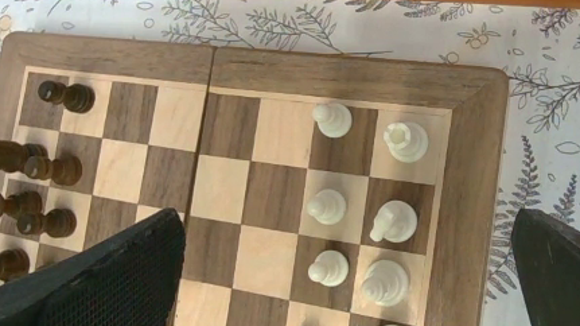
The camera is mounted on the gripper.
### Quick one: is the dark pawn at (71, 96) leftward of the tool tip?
Yes.

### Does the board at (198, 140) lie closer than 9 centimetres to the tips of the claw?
No.

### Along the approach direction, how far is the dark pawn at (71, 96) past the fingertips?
13.8 centimetres.

